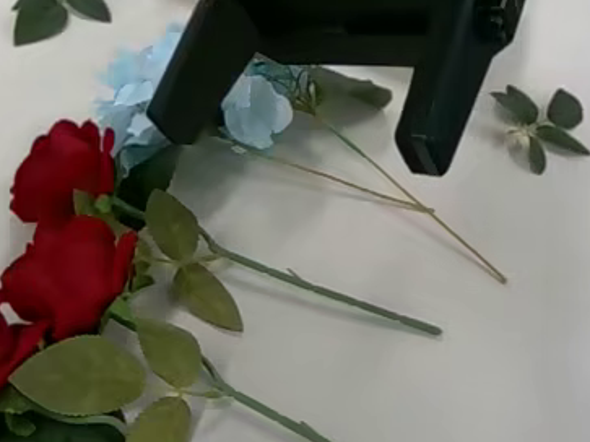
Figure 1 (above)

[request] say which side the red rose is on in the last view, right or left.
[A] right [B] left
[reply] B
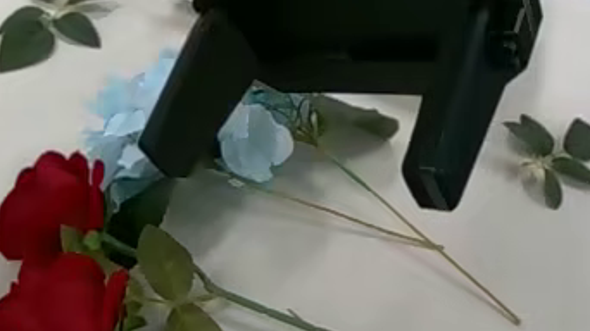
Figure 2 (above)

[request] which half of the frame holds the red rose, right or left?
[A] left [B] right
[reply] A
